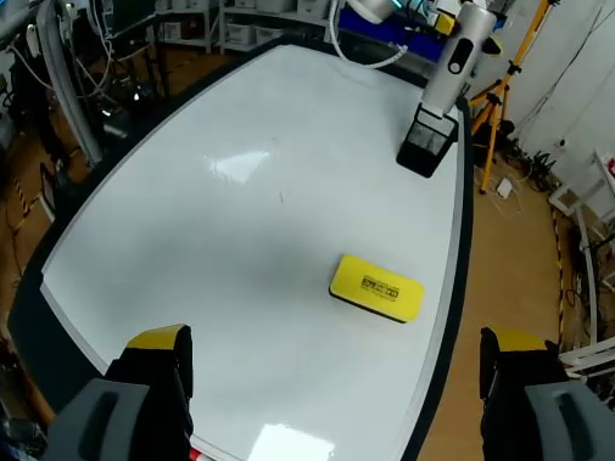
The actual distance between point (151,192) and point (333,55) is close to 63.6 cm.
In camera coordinates, point (459,20) has a depth of 19.7 cm.
Between point (459,20) and point (217,167), the distance is 41.2 cm.
Straight-line distance, point (178,124) to point (239,138): 14.4 cm.
Point (217,167) appears at a camera distance of 38.1 cm.
Of point (333,55) and point (239,138), the one in front from the camera's view is point (239,138).
From the viewpoint of this photo, point (178,124) is 42.8 cm away.
